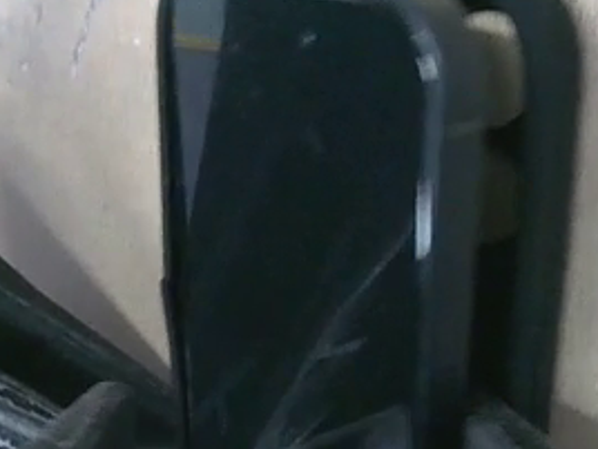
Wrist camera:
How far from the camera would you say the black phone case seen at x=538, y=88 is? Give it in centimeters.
12.8cm.

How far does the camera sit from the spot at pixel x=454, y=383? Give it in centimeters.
13.2cm.

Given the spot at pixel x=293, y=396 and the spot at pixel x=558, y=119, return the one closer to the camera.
The spot at pixel x=558, y=119.

